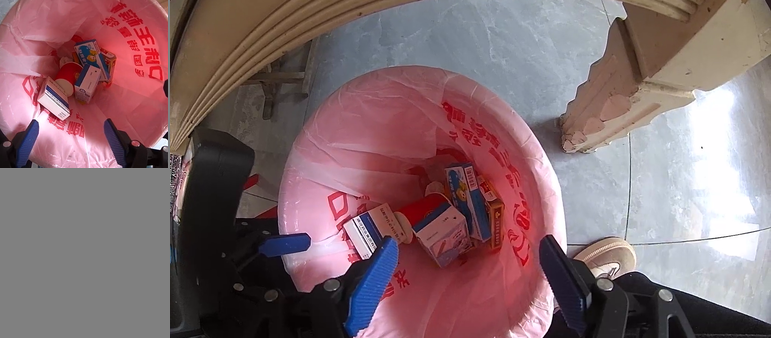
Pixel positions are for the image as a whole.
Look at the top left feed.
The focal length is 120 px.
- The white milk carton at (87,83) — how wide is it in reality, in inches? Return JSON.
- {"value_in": 1.7}
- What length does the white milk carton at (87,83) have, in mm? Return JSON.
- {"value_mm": 90}
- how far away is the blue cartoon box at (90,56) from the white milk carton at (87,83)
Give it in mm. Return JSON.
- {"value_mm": 71}
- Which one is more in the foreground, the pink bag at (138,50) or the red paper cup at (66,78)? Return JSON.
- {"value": "pink bag"}
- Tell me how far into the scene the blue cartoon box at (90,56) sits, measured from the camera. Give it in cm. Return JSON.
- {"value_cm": 26.4}
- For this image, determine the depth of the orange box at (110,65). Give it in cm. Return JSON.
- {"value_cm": 26.3}
